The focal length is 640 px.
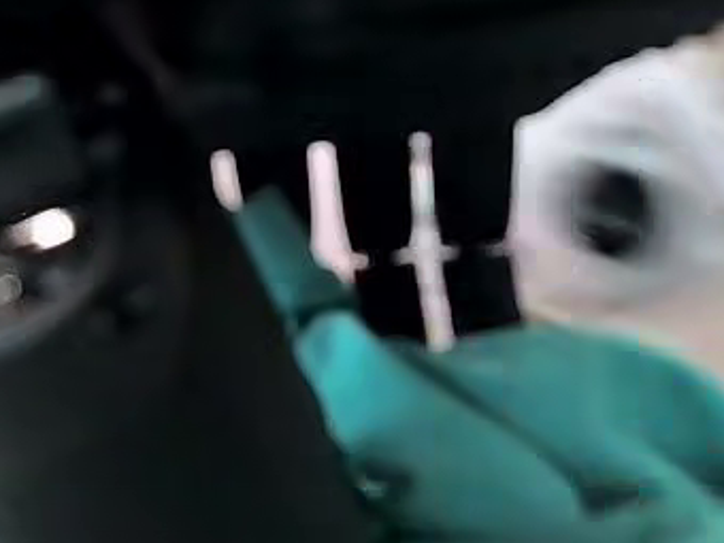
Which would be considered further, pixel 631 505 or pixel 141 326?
pixel 631 505

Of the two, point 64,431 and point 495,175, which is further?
point 495,175

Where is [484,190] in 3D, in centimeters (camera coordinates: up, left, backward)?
(1.6, -2.4, -12.5)

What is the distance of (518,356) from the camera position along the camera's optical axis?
11.1cm

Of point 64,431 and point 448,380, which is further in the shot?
point 448,380

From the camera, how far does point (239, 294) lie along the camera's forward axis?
0.07 metres

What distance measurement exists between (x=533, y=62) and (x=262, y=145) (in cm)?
3.2

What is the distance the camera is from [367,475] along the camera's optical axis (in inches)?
3.83

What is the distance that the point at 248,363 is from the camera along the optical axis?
66 mm

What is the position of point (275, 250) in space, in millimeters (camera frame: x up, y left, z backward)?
(4, 16, -120)

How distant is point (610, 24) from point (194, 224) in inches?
1.82

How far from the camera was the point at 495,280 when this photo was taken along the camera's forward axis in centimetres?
13.3

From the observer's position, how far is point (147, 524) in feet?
0.21

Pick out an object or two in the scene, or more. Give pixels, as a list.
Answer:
- teal cloth (646, 522)

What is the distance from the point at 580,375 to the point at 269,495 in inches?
2.37

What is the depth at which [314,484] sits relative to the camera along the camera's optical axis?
75mm

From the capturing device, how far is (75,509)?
0.202 ft

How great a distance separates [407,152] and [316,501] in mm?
69
